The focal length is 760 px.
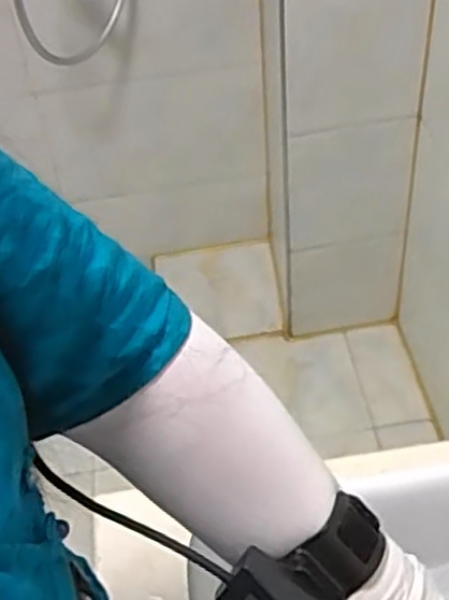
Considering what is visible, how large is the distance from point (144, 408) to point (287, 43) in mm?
1026

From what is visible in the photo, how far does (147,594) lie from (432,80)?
0.897 metres

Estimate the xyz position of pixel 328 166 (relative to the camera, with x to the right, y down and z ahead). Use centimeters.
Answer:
(19.8, -25.6, 143.1)

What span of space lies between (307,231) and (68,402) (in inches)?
49.65

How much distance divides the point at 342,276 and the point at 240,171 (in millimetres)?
322

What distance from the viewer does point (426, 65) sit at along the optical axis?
1.208m

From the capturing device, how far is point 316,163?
144.0cm

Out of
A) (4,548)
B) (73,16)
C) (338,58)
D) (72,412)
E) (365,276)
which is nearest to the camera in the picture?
(4,548)

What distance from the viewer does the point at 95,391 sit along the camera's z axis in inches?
14.51

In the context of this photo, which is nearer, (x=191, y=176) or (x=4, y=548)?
(x=4, y=548)

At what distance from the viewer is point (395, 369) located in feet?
5.573

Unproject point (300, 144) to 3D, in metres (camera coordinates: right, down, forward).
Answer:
(0.143, -0.293, 1.406)

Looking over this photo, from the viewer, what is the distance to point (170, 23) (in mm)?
1435

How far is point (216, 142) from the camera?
1.609m

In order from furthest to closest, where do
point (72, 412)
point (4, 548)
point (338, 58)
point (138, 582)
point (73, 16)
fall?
point (73, 16) > point (338, 58) > point (138, 582) > point (72, 412) > point (4, 548)

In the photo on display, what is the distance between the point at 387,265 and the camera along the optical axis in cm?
156.1

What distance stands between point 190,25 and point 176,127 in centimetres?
23.1

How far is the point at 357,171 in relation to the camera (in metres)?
1.413

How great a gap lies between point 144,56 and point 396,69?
53.0cm

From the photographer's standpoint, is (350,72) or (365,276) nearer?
(350,72)

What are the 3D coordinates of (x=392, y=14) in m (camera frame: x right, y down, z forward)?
(0.260, -0.441, 1.139)

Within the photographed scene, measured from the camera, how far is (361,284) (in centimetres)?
162.6
